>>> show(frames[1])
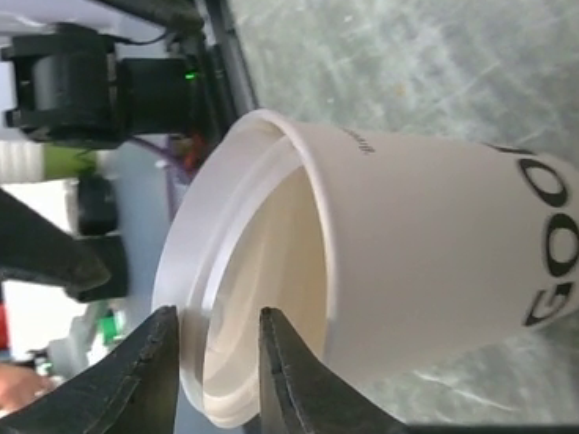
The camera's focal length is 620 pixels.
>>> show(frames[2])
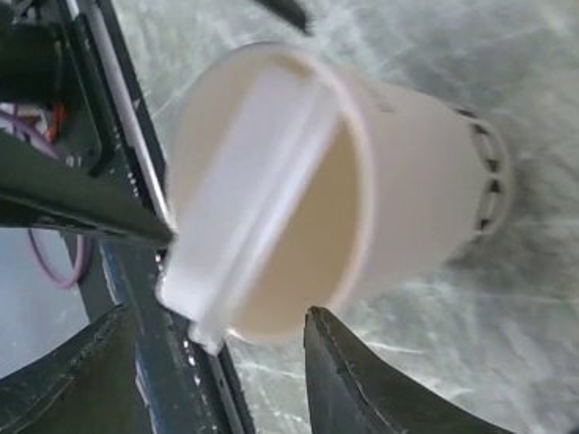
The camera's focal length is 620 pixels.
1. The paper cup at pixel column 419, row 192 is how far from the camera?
About 17.4 cm
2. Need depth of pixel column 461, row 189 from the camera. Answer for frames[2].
About 20.3 cm
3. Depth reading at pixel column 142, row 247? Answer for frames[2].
About 43.3 cm
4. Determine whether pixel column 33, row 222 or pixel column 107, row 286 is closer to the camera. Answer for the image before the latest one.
Pixel column 33, row 222
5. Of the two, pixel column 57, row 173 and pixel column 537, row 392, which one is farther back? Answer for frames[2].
Pixel column 537, row 392
